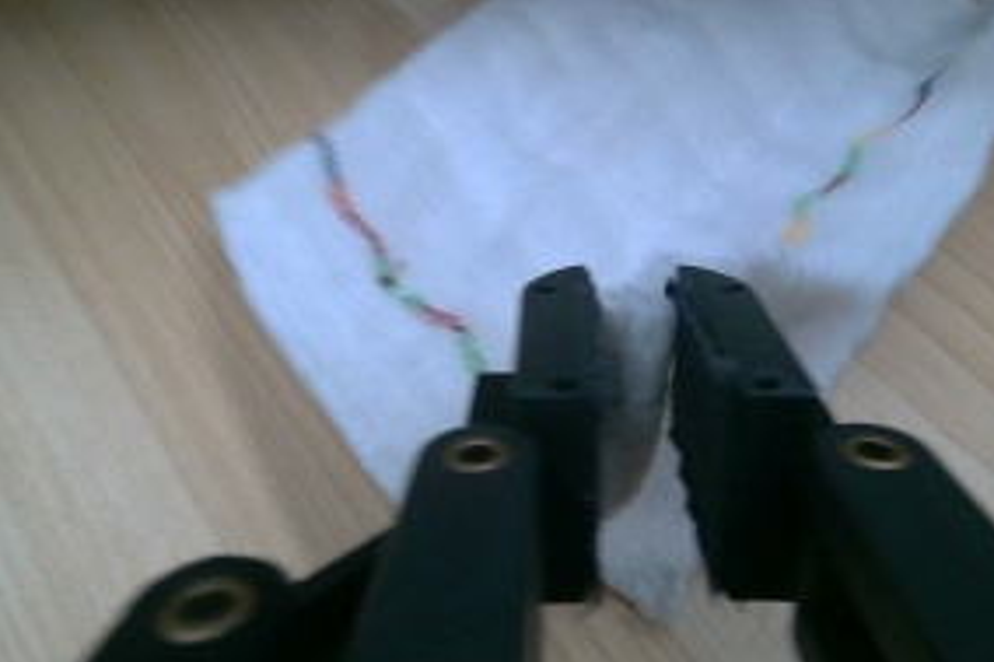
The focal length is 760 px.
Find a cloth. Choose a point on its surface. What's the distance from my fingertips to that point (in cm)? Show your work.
Where the fingertips would meet: pixel (629, 320), depth ≈ 11.2 cm
Cloth: pixel (726, 99), depth ≈ 21.7 cm
Forward = object depth - fingertip depth = 21.7 - 11.2 = 10.5 cm
Right of the fingertips ≈ 3.6 cm
Down from the fingertips ≈ -5.7 cm
Straight-line distance = √(forward² + right² + down²) = √(10.5² + 3.6² + (-5.7)²) = 12.5 cm
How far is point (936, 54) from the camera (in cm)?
24.0
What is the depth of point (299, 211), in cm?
18.5
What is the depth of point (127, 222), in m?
0.180
